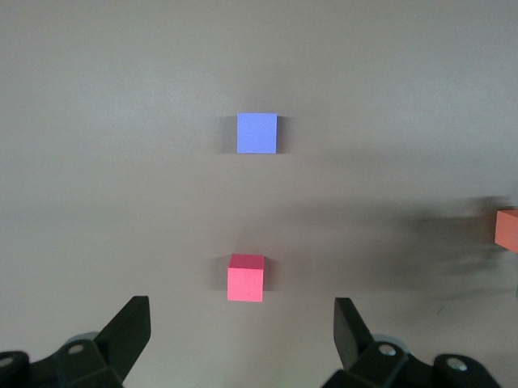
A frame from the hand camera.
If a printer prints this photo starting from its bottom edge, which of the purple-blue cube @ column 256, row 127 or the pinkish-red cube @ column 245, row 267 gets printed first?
the pinkish-red cube
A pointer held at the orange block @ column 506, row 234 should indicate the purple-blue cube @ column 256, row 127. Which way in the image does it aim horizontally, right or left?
left
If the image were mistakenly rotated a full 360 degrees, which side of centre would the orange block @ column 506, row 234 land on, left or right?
right
